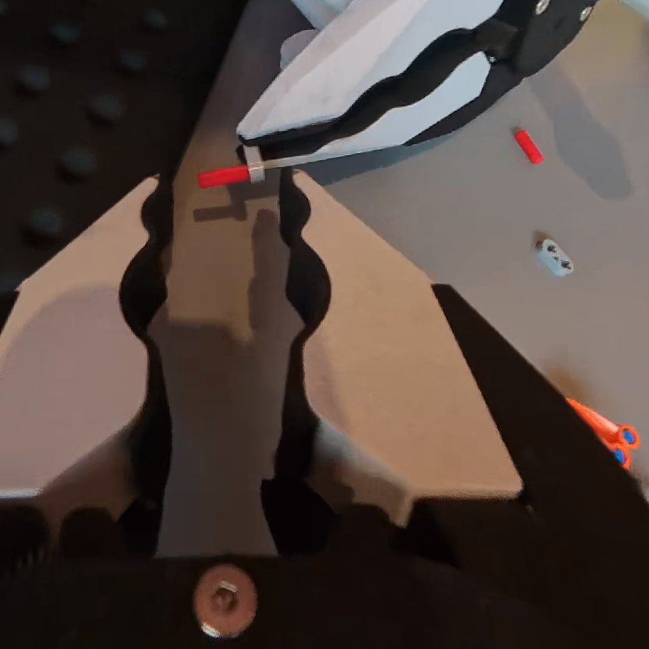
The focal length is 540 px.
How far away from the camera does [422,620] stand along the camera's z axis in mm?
57

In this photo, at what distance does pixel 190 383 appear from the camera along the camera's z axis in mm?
163

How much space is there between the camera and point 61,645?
0.164ft

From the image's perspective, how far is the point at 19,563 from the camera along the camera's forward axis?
0.199ft

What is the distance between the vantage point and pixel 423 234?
213 millimetres

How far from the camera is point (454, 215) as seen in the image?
0.728 feet

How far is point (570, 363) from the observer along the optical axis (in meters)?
0.223

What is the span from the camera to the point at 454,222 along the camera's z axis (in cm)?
22.1

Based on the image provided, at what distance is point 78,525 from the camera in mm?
61
